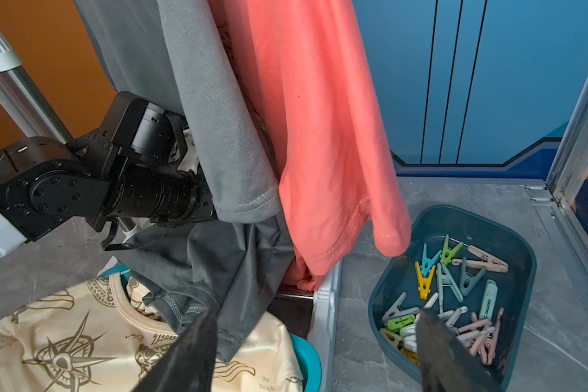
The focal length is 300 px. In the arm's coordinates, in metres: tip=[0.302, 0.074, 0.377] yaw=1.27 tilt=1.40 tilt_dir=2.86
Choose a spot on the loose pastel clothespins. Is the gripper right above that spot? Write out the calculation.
Loose pastel clothespins: at (453, 285)
Where the gripper would land: below the image
Gap right in the image ≈ 0.161 m
Gap up in the image ≈ 0.214 m
Image right, in the arm's axes = (cos(yaw), sin(yaw)) = (cos(1.27), sin(1.27)) = (0.296, 0.955)
Image up, in the arm's axes = (-sin(yaw), cos(yaw)) = (-0.955, 0.296)
Move = gap right * image right + gap up * image up = 0.161 * (0.296, 0.955) + 0.214 * (-0.955, 0.296) = (-0.157, 0.217) m
Target = tip + move = (0.302, 0.074) + (-0.157, 0.217) = (0.145, 0.291) m
Length of the move = sqrt((-0.157)^2 + 0.217^2) = 0.268 m
Lined up (within 0.02 m)? 0.268 >= 0.02, so no
